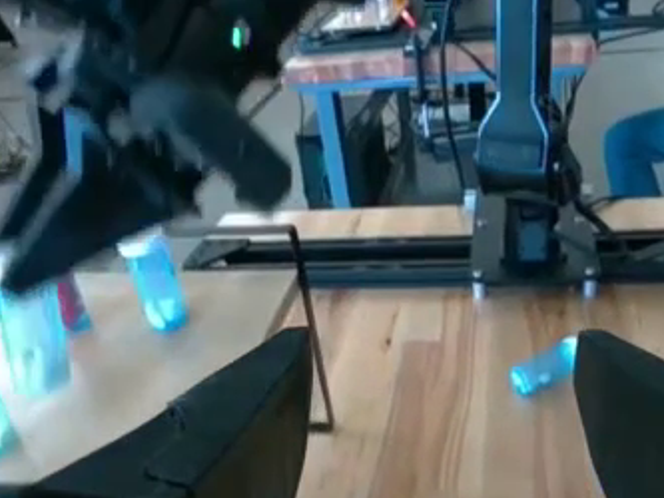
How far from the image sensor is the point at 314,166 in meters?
2.164

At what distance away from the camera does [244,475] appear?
0.231ft

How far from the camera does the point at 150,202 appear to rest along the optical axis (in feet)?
0.942

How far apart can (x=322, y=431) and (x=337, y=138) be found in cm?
128.6

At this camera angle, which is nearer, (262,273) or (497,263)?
(262,273)

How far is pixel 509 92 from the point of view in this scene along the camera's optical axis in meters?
0.549

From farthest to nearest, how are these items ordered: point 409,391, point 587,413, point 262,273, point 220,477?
point 409,391 > point 262,273 > point 587,413 > point 220,477

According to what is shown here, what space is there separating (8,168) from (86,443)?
4006 millimetres

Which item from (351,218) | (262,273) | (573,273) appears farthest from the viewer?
(351,218)

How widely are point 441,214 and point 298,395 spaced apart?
0.694 metres

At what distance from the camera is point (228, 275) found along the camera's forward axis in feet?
1.466

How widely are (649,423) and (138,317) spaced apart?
37.7 centimetres

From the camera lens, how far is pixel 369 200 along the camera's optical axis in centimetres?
214.9

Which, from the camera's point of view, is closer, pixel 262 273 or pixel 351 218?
pixel 262 273

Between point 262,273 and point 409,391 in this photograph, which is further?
point 409,391

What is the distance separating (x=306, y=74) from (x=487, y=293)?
1144 millimetres

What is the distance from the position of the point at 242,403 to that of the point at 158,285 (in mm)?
325

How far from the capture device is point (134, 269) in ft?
1.254

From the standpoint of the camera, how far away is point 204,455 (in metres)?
0.065

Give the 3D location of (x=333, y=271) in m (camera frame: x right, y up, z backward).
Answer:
(0.004, -0.024, -0.684)

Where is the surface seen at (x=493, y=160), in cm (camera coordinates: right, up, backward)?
(14.8, 8.1, -57.7)

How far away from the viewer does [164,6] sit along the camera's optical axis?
0.823 feet

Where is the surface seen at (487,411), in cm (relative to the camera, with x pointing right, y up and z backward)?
(12.1, -12.5, -48.9)
